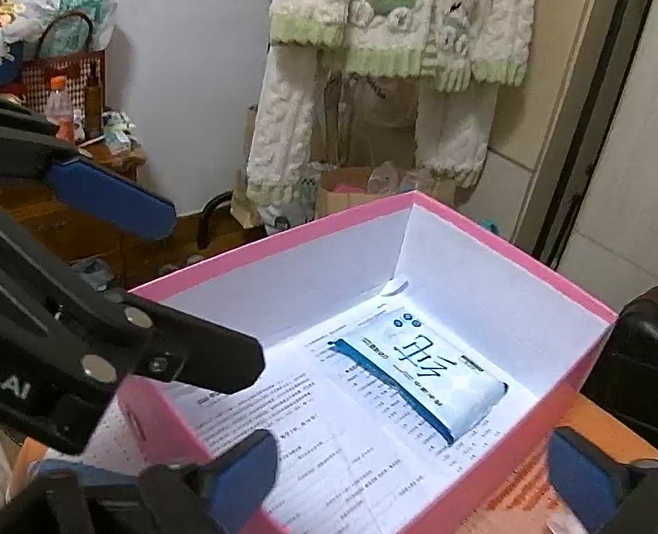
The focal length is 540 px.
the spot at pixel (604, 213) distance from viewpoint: 39.6 inches
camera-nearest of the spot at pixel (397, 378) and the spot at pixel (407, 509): the spot at pixel (407, 509)
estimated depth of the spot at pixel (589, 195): 40.3 inches
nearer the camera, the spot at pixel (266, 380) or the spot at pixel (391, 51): the spot at pixel (266, 380)
